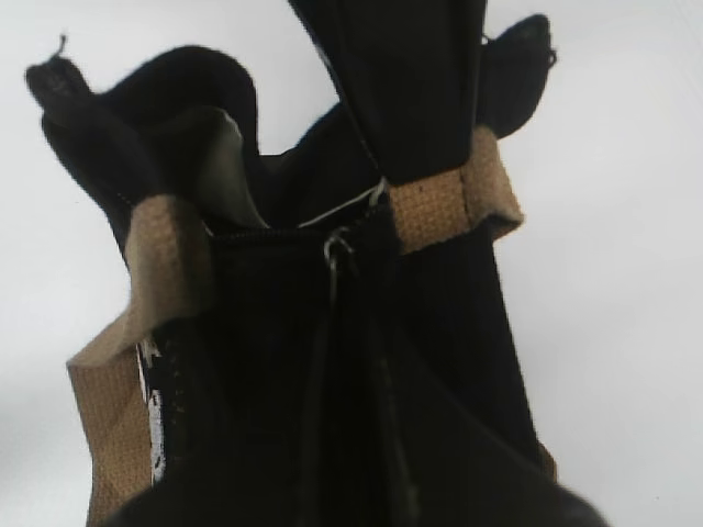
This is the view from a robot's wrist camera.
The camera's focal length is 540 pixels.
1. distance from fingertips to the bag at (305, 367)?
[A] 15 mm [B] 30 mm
[B] 30 mm
